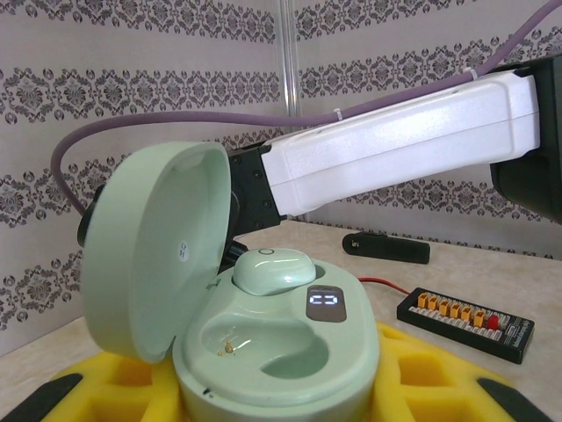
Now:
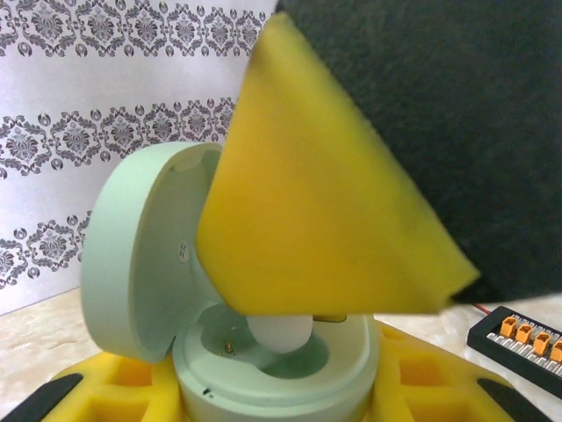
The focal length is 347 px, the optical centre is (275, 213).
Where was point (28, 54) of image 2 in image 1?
[14, 122]
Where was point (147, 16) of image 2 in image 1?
[113, 82]
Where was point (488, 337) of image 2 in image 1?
[410, 309]
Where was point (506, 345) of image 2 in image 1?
[422, 313]
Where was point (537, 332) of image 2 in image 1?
[440, 301]
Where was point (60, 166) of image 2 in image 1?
[43, 216]
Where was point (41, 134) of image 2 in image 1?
[26, 190]
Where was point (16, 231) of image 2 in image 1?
[5, 279]
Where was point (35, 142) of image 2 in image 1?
[21, 197]
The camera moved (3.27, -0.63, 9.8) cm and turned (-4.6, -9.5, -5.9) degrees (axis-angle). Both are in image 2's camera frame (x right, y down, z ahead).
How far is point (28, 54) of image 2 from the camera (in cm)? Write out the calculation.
Same point in image 1: (14, 122)
Lens distortion: small
Corrected for the turn = (14, 122) rotated by (4.6, 9.5, 5.9) degrees = (100, 80)
Shift in x = 100 - 28 = 72 px
Pixels from centre = 100 - 275 = -175 px
Depth = (focal length * move right - pixels from centre * move ahead) / shift = (347 * 3.27 - (-175) * 9.8) / 72 = (1134.69 - (-1715)) / 72 = 2849.69 / 72 = 39.6 cm
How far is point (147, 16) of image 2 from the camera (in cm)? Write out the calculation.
Same point in image 1: (113, 82)
Lens distortion: small
Corrected for the turn = (113, 82) rotated by (4.6, 9.5, 5.9) degrees = (189, 45)
Shift in x = 189 - 147 = 42 px
Pixels from centre = 189 - 275 = -86 px
Depth = (focal length * move right - pixels from centre * move ahead) / shift = (347 * 3.27 - (-86) * 9.8) / 42 = (1134.69 - (-842.8)) / 42 = 1977.49 / 42 = 47.1 cm
